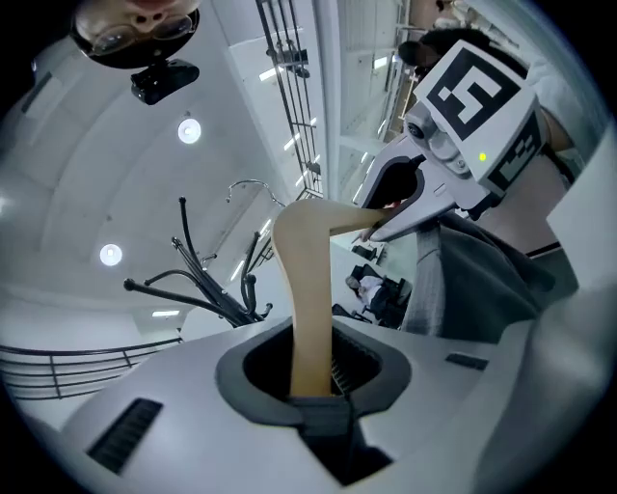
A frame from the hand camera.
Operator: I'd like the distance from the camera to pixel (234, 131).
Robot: around 328.9 cm
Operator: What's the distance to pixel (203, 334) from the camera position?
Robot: around 247.4 cm
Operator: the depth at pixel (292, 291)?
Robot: around 9.5 cm
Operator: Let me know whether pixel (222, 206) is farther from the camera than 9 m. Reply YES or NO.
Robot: NO
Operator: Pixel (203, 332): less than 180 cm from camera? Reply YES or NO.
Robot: NO
